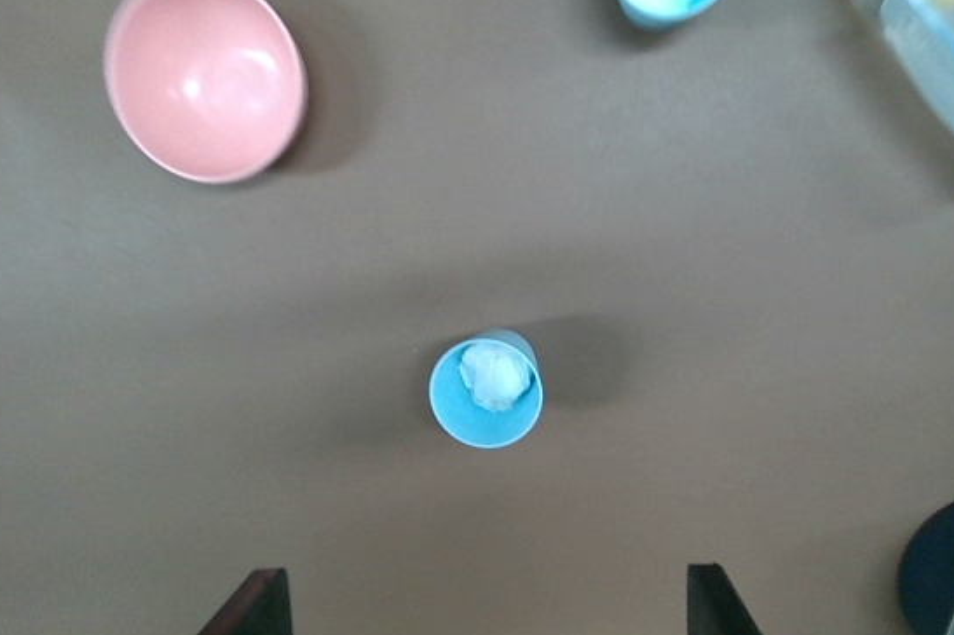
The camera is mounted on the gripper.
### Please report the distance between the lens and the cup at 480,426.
Approximately 50.3 cm.

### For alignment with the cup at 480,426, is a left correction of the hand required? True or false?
True.

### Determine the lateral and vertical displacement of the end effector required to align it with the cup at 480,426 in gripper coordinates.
2.7 cm to the left, 5.2 cm down.

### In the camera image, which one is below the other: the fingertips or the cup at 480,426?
The fingertips.

